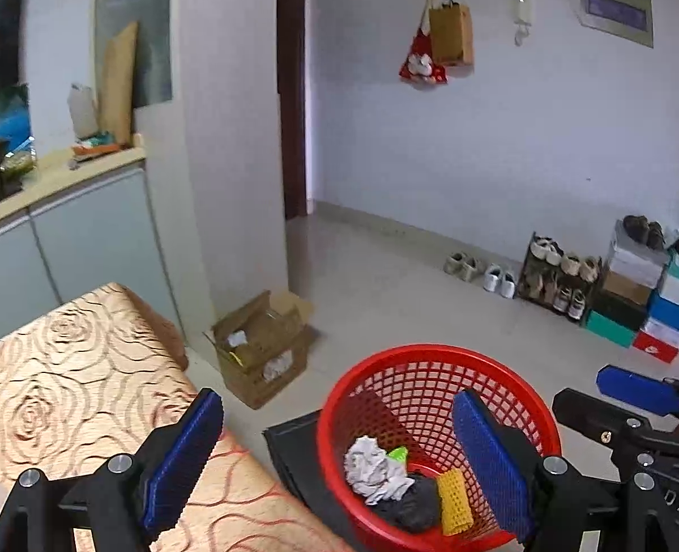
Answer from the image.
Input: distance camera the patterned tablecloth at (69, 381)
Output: 26 cm
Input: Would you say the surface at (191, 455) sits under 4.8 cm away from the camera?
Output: no
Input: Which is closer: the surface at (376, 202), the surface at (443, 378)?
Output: the surface at (443, 378)
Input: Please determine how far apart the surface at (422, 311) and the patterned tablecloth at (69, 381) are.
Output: 139 cm
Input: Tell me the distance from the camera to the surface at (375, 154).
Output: 203 cm
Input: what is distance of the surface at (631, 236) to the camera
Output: 115 cm
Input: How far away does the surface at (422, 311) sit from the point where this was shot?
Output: 150 cm
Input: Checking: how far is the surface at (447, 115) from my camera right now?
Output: 166 cm
